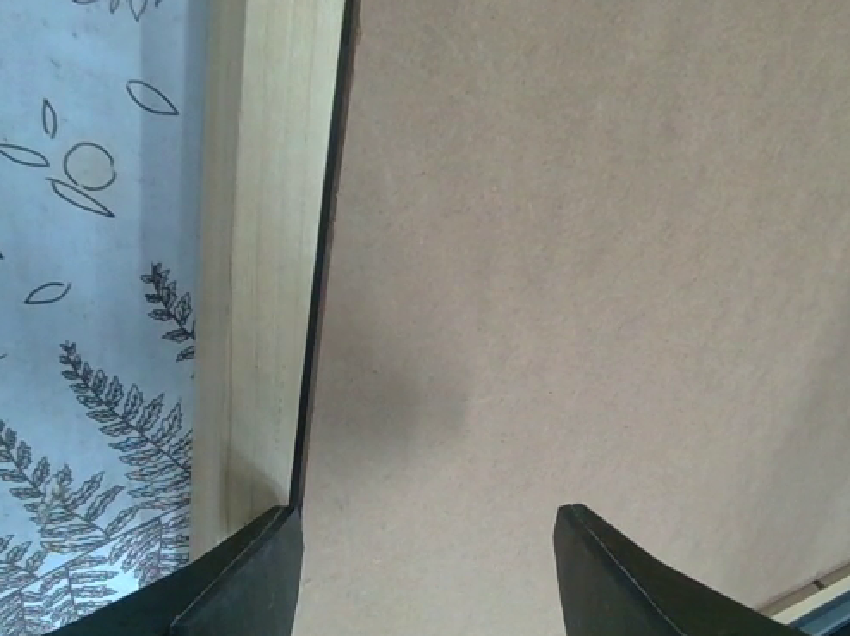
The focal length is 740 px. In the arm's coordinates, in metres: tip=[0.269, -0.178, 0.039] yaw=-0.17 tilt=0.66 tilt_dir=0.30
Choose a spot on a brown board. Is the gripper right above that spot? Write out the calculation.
Brown board: pixel (708, 208)
Spot straight below the gripper: (368, 452)
Offset right in the picture ≈ 0.103 m
Offset up in the picture ≈ 0.037 m
Picture right, in the arm's axes = (cos(yaw), sin(yaw)) = (cos(-0.17), sin(-0.17)) = (0.986, -0.169)
Picture up, in the arm's axes = (-sin(yaw), cos(yaw)) = (0.169, 0.986)
Move = offset right × picture right + offset up × picture up = 0.103 × (0.986, -0.169) + 0.037 × (0.169, 0.986) = (0.108, 0.019) m
Goal = tip + move = (0.269, -0.178) + (0.108, 0.019) = (0.377, -0.159) m
Length of the move = √(0.108² + 0.019²) = 0.110 m
Lined up (within 0.02 m)? 0.110 ≥ 0.02, so no
